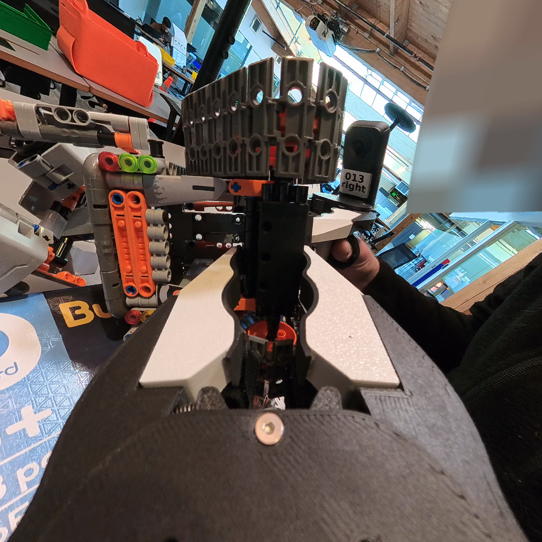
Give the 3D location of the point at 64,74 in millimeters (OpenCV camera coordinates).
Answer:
(-1054, -1000, 1160)

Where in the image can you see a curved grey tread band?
[264,129]

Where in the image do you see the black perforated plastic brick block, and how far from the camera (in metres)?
(277, 249), 0.114 metres

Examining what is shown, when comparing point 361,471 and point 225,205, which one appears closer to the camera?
point 361,471

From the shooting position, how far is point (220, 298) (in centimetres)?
9.1

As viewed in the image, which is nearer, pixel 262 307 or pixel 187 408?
pixel 187 408

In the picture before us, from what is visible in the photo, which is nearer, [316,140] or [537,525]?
[316,140]

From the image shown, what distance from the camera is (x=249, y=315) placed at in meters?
0.132

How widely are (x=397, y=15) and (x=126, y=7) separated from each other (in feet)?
18.328

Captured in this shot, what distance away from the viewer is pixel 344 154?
26.6 centimetres

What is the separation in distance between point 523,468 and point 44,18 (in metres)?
4.231

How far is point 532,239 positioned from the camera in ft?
12.625

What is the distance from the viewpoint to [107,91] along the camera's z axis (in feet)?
4.392

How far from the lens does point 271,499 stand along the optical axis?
4.0 cm

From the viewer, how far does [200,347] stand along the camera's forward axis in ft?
0.234

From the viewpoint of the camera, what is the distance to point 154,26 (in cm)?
427.2

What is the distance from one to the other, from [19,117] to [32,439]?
0.142 meters

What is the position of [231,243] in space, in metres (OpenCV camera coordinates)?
(-0.026, -0.018, 0.148)

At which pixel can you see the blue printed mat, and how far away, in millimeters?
(35, 396), 109 millimeters

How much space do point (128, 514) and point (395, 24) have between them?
5.630 metres
